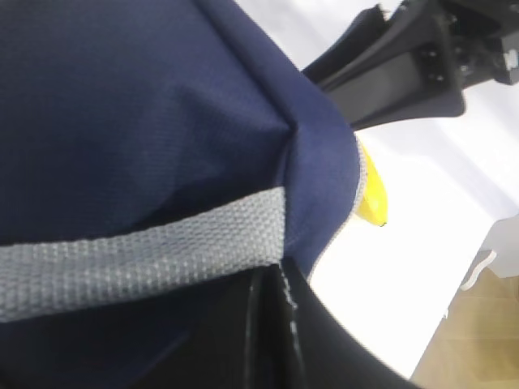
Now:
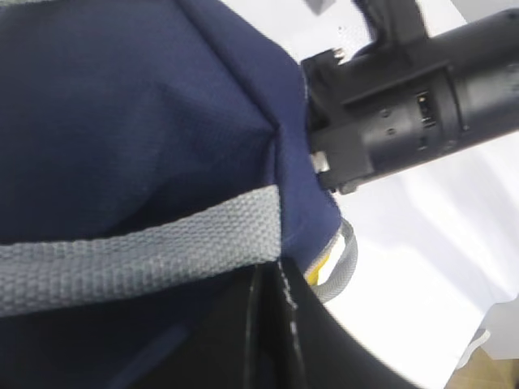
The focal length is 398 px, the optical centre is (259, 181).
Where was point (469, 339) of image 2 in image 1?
[472, 257]
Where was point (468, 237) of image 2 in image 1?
[468, 158]
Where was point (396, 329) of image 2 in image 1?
[399, 255]
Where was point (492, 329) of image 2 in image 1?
[497, 248]
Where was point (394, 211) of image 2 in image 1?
[391, 139]
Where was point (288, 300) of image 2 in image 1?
on the gripper
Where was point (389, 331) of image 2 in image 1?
[392, 257]
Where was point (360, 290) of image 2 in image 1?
[360, 221]
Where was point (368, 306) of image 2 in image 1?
[369, 236]
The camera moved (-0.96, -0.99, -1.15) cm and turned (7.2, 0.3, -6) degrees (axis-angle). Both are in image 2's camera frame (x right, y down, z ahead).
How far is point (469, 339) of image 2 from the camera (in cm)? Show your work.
Same point in image 1: (472, 257)
Lens distortion: small
Corrected for the turn = (472, 257) rotated by (-7.2, -0.3, 6) degrees = (465, 333)
Shift in y = 333 - 339 = -6 px, too small to triangulate
Estimated depth: about 44.1 cm
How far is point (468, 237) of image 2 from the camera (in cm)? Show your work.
Same point in image 1: (468, 158)
Lens distortion: small
Corrected for the turn = (468, 158) rotated by (-7.2, -0.3, 6) degrees = (465, 230)
Shift in y = 230 - 237 = -7 px, too small to triangulate
Estimated depth: about 51.4 cm
